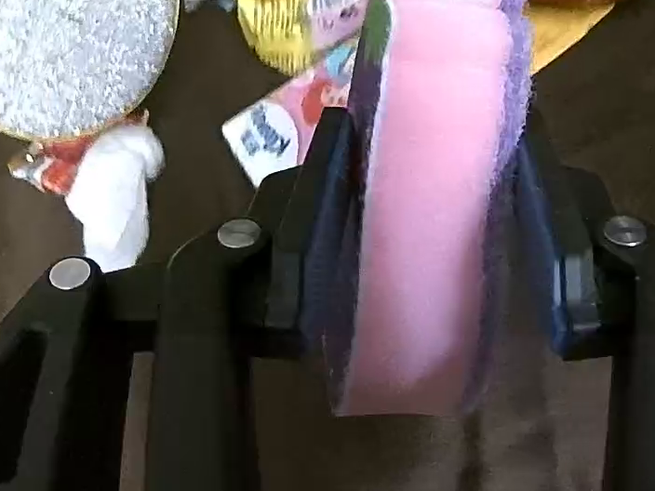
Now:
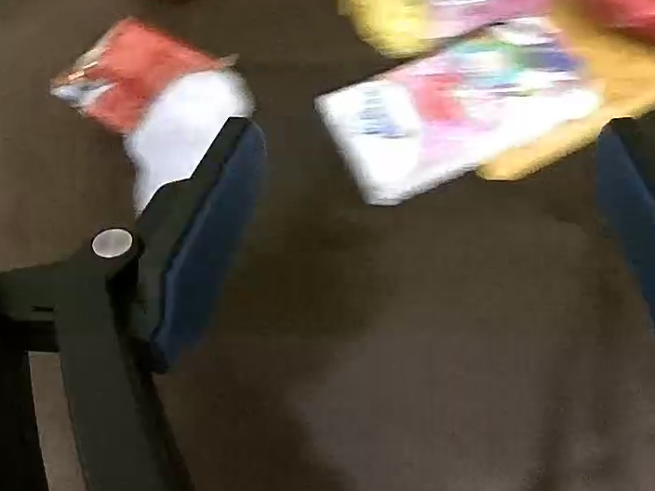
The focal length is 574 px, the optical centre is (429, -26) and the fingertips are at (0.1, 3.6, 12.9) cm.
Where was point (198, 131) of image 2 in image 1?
[121, 180]
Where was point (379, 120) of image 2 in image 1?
[265, 135]
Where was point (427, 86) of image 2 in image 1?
[307, 94]
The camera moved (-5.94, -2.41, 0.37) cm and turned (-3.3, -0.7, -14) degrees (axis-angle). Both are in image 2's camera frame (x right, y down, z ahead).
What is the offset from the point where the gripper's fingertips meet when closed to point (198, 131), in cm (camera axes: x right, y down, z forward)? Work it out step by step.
Same point in image 1: (121, 180)
Lens distortion: too large to triangulate
Depth ≈ 22.6 cm
Right of the camera ≈ -9.9 cm
Down from the camera ≈ 6.8 cm
From the fingertips = (right, down, depth) - fingertips = (-9.9, 6.8, 22.6) - (0.1, 3.6, 12.9) = (-10.0, 3.2, 9.7) cm
If I closed now, would that point be between the fingertips? no
